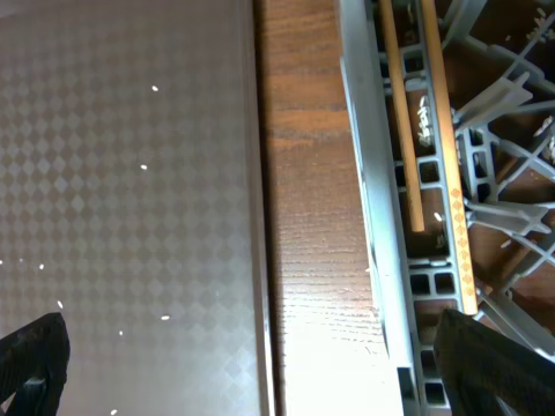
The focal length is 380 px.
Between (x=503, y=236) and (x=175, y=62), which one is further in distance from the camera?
(x=175, y=62)

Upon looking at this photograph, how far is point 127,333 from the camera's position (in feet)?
0.993

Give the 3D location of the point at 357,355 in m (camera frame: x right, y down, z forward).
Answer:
(0.055, 0.101, 0.262)

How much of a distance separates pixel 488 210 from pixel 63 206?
0.316 m

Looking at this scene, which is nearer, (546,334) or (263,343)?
(546,334)

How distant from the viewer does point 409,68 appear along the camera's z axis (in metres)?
0.228

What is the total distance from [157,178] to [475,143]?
0.219 meters

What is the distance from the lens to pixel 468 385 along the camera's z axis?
0.267 ft

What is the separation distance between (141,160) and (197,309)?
4.93 inches

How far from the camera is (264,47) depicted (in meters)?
0.267

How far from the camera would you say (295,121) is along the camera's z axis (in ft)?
0.867

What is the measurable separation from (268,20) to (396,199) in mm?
170

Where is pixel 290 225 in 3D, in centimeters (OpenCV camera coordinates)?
(0.9, 1.3, 26.9)

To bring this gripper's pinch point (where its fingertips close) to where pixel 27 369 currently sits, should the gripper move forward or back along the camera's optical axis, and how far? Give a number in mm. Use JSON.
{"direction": "back", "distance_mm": 19}

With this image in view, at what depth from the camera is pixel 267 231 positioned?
27.3cm

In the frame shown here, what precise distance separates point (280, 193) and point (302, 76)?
0.271 ft

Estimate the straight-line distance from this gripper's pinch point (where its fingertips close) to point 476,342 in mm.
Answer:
50

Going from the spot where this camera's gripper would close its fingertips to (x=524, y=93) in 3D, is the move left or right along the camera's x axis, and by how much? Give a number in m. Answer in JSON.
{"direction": "right", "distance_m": 0.100}

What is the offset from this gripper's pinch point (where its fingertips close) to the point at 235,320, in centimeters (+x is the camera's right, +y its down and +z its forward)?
(-2.5, 5.0, 18.4)

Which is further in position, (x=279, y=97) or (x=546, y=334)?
(x=279, y=97)

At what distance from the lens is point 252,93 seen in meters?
0.266

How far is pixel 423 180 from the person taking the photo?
0.231 metres

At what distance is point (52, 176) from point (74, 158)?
2.9cm

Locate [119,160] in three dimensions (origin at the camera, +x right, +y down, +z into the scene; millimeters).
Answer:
(-129, -39, 297)

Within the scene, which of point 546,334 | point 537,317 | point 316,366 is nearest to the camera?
point 546,334

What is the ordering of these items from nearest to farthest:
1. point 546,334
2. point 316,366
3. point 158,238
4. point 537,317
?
point 546,334 < point 537,317 < point 316,366 < point 158,238

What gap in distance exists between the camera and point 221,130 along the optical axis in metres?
0.274
